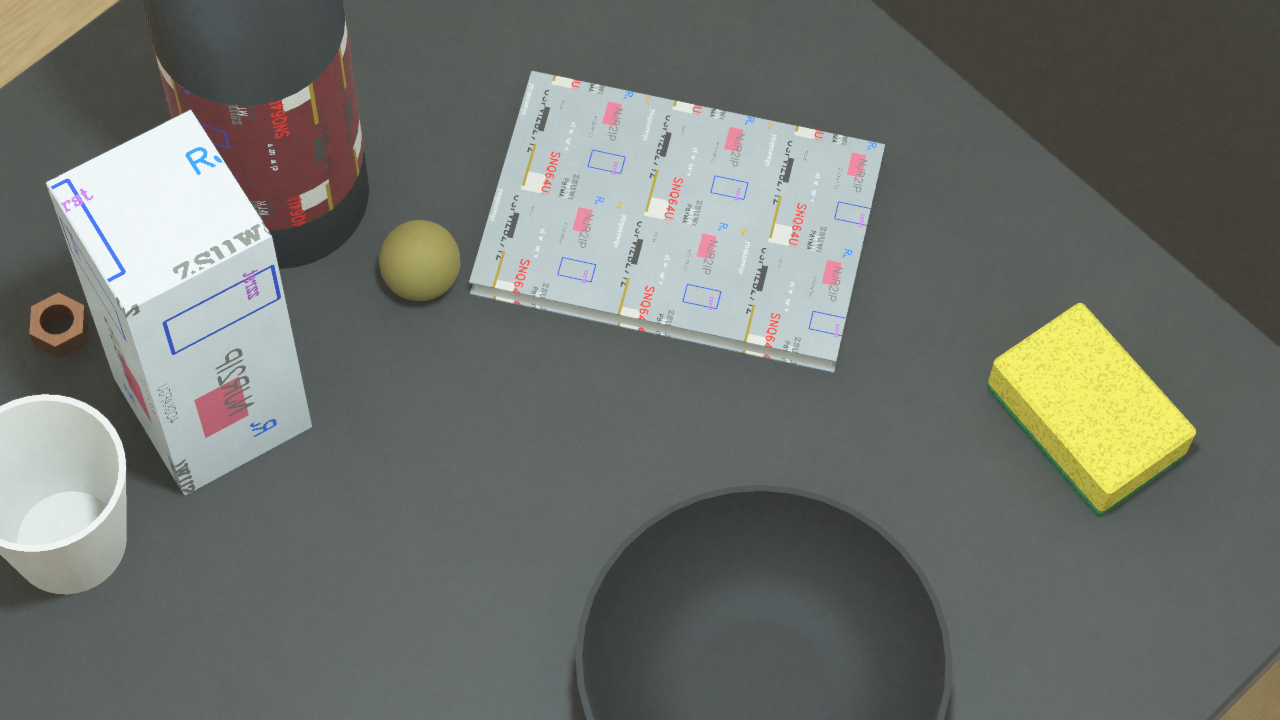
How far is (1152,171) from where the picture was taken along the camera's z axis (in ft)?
6.240

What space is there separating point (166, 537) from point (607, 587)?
0.216 metres

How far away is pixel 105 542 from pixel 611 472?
243mm

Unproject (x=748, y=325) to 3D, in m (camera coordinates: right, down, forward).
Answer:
(0.053, -0.017, 1.368)

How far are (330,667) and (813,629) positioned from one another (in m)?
0.226

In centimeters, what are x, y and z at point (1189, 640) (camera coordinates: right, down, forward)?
(25.8, 13.2, 131.3)

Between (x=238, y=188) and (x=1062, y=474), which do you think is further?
(x=1062, y=474)

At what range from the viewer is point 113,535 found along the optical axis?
1.277 meters

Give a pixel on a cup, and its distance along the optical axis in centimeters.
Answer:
(61,493), 133.3 centimeters

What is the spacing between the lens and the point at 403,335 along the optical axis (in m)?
1.377

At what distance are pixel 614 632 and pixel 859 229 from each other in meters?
0.249

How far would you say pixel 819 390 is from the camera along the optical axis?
4.487ft

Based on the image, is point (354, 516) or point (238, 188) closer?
point (238, 188)

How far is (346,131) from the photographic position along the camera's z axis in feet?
4.346

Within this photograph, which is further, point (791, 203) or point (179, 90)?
point (791, 203)

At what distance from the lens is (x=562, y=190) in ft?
4.592

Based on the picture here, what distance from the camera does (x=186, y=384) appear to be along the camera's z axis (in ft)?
4.089

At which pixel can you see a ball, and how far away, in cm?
(419, 260), 135.3 cm

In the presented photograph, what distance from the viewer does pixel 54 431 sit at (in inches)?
50.80
